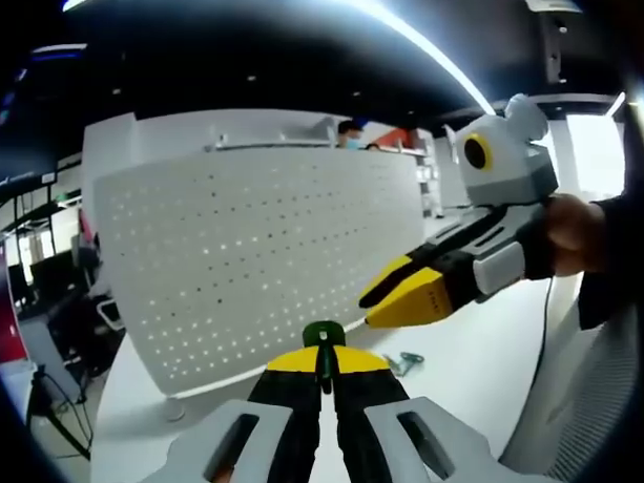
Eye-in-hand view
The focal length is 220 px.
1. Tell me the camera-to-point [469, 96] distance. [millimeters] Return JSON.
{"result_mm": 2913}
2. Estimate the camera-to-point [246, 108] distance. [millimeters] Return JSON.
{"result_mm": 2453}
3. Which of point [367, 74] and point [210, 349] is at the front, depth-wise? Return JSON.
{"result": "point [210, 349]"}
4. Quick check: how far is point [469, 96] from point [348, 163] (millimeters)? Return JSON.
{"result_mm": 4581}
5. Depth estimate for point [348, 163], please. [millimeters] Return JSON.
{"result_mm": 425}
